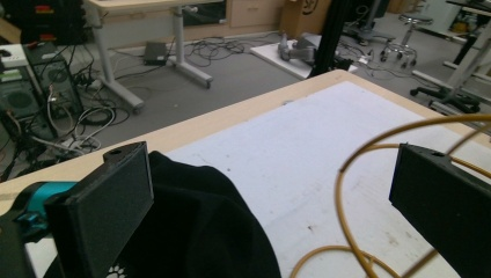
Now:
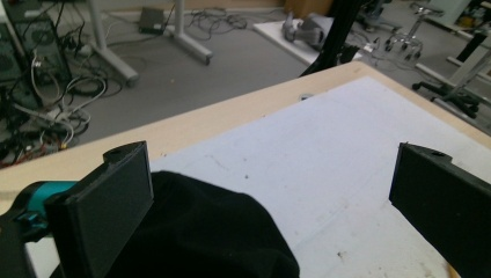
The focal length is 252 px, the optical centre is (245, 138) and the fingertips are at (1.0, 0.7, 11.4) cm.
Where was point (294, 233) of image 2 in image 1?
[269, 212]
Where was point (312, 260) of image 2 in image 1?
[284, 232]
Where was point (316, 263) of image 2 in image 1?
[288, 235]
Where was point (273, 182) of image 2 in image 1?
[252, 172]
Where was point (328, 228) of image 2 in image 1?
[300, 207]
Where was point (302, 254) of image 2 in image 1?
[276, 228]
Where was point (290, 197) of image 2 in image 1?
[266, 184]
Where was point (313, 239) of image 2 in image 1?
[286, 216]
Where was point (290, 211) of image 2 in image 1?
[266, 195]
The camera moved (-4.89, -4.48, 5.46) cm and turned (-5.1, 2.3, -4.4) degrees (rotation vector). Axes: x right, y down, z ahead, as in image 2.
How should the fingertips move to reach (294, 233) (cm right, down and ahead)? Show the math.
Same point in image 1: (269, 212)
Lens distortion: small
Corrected for the turn = (269, 212) rotated by (5.1, -2.3, 4.4) degrees = (254, 189)
Shift in y = 189 - 233 = -44 px
Pixels from centre = 189 - 138 = 51 px
Depth = (focal length × move down - pixels from centre × move ahead) / shift = (252 × (-4.48) - 51 × 5.46) / (-44) = (-1128.96 - 278.46) / (-44) = -1407.42 / (-44) = 32.0 cm
Right of the camera = (x - centre x) × depth / focal length = (294 - 245) × 32.0 / 252 = 6.2 cm
Down from the camera = (y - centre y) × depth / focal length = (233 - 138) × 32.0 / 252 = 12.1 cm
From the fingertips = (right, down, depth) - fingertips = (6.2, 12.1, 32.0) - (1.0, 0.7, 11.4) = (5.2, 11.4, 20.6) cm
If I closed now, would that point be between the fingertips? no
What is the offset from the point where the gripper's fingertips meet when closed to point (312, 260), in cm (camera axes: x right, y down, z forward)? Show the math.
Same point in image 1: (284, 232)
Lens distortion: small
Corrected for the turn = (284, 232) rotated by (5.1, -2.3, 4.4) degrees = (267, 209)
Shift in y = 209 - 260 = -51 px
Pixels from centre = 209 - 138 = 71 px
Depth = (focal length × move down - pixels from centre × move ahead) / shift = (252 × (-4.48) - 71 × 5.46) / (-51) = (-1128.96 - 387.66) / (-51) = -1516.62 / (-51) = 29.7 cm
Right of the camera = (x - centre x) × depth / focal length = (312 - 245) × 29.7 / 252 = 7.9 cm
Down from the camera = (y - centre y) × depth / focal length = (260 - 138) × 29.7 / 252 = 14.4 cm
From the fingertips = (right, down, depth) - fingertips = (7.9, 14.4, 29.7) - (1.0, 0.7, 11.4) = (6.9, 13.7, 18.3) cm
If I closed now, would that point be between the fingertips? no
